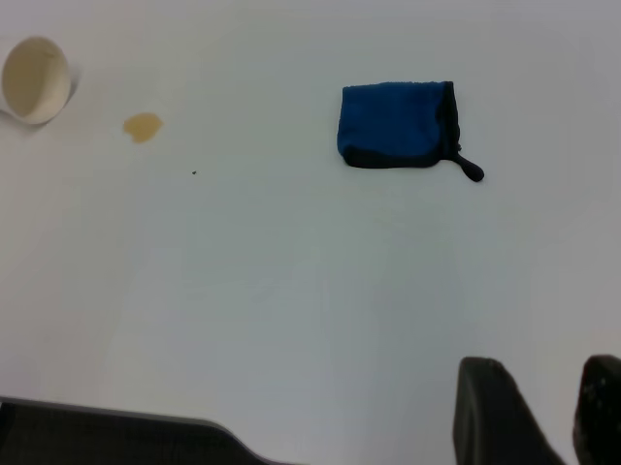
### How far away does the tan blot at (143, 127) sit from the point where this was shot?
roughly 63.7 cm

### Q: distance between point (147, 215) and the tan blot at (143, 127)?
roughly 11.8 cm

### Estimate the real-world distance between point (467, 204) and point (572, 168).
roughly 11.9 cm

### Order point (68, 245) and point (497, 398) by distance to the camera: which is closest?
point (497, 398)

